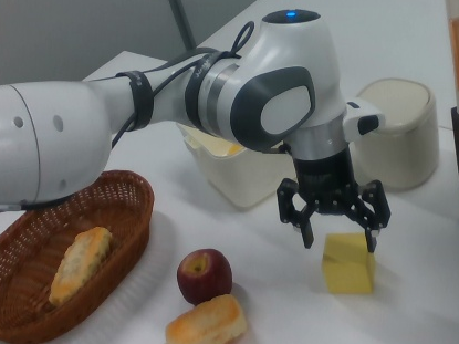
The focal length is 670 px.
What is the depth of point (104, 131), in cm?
60.9
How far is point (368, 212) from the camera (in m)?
0.90
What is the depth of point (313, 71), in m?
0.77
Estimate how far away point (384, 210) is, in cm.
88.6
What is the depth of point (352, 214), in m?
0.88
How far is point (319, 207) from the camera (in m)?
0.90
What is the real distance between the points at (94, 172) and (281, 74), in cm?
23.1
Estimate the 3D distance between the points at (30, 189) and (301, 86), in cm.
30.3
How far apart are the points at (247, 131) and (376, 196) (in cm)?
22.5
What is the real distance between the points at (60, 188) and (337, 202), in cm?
39.3
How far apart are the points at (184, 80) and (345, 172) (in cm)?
23.5
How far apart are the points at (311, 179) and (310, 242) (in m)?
0.14
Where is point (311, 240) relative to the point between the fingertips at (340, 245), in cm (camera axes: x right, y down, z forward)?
-3.9, -0.2, 1.6
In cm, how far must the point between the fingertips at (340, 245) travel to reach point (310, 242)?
4.3
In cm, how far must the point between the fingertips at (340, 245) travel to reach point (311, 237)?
4.3
